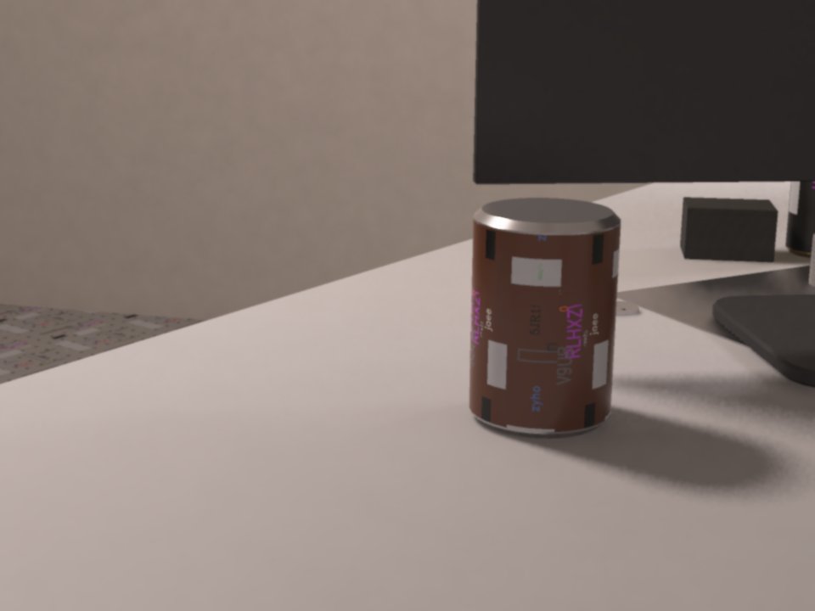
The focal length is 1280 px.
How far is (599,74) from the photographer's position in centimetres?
73.2

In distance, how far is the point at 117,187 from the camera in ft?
12.65

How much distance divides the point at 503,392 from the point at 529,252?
74mm

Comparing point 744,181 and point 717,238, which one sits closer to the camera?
point 744,181

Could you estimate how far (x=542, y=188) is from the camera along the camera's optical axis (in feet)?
11.67

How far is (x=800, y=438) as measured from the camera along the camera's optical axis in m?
0.65

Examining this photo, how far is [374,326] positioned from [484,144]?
15.7 centimetres

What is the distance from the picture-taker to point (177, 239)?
3.85 metres

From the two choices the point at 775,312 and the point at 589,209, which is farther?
the point at 775,312

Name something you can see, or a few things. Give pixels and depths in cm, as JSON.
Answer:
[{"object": "can", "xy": [543, 316], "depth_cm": 62.0}]

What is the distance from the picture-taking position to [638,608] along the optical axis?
1.559 feet

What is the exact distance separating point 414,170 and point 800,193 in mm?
2640

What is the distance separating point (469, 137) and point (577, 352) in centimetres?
298.2

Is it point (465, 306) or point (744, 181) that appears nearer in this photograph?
point (744, 181)

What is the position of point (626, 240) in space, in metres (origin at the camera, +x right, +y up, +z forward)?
(0.186, 0.055, 1.086)

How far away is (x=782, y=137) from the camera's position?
75.3 cm

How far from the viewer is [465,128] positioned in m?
3.56

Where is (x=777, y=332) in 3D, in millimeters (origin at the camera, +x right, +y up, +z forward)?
(227, -16, 786)
